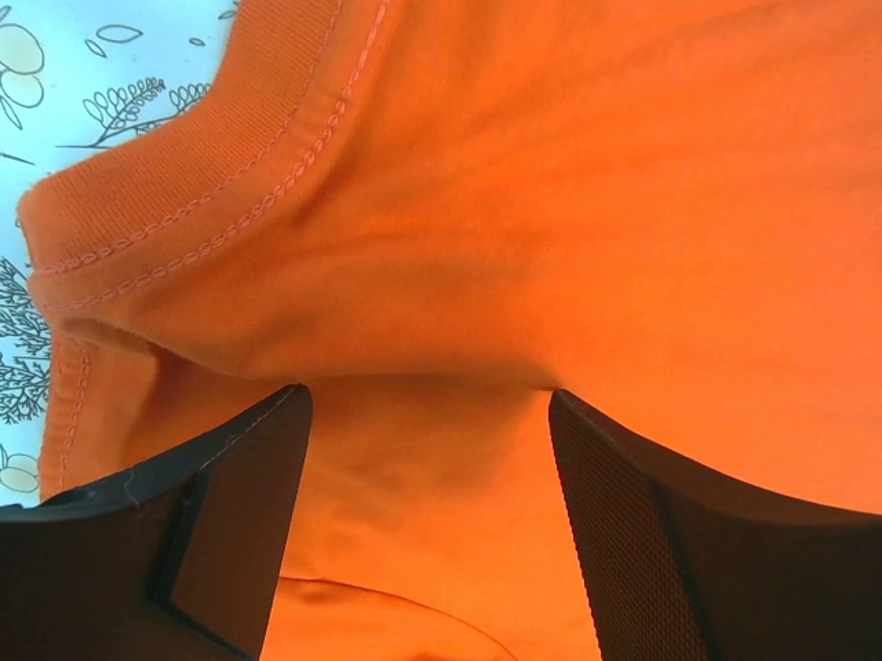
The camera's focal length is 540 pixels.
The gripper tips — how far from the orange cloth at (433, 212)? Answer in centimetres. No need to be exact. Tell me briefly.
About 5 centimetres.
